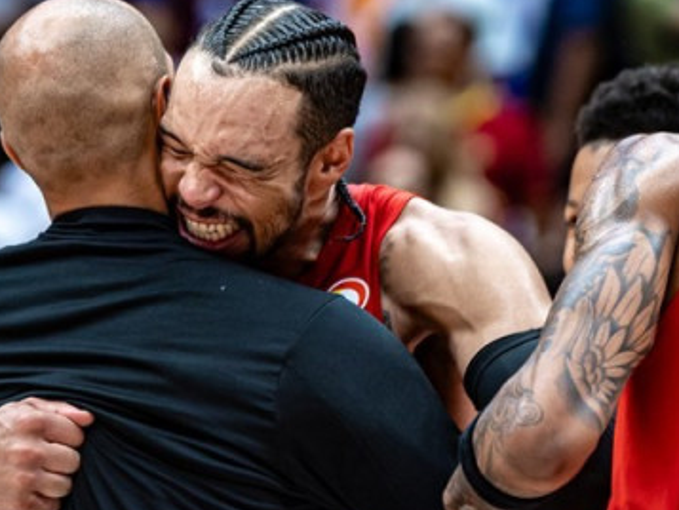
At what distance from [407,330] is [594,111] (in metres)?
1.74

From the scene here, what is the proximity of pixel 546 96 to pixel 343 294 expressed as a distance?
13.8 m

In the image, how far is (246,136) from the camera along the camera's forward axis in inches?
305

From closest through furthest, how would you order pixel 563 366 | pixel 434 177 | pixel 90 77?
pixel 563 366, pixel 90 77, pixel 434 177

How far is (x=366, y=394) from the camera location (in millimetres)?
7372

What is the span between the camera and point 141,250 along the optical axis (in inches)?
306

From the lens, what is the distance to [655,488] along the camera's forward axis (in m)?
6.93

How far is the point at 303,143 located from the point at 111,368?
0.59 m

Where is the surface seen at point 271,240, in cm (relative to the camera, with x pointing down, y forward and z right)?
(-3, 793, -12)

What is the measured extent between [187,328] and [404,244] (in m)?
0.83

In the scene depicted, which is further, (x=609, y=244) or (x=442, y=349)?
(x=442, y=349)

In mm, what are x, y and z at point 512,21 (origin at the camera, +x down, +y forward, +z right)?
(-1277, 23936, 948)

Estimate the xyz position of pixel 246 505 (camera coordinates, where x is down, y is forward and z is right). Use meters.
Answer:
(0.43, 7.49, -0.16)

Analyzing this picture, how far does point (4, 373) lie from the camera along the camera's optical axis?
779 cm

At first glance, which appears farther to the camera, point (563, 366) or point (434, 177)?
point (434, 177)

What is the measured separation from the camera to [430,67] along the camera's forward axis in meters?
21.2

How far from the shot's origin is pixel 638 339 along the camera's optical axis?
674cm

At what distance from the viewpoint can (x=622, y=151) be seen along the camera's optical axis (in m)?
7.02

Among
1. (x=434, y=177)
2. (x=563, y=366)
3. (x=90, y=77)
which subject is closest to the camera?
(x=563, y=366)

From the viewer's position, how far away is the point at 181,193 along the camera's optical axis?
7.76m

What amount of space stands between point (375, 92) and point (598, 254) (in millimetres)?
15446

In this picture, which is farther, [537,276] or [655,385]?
[537,276]

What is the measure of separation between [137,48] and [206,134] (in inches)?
12.2
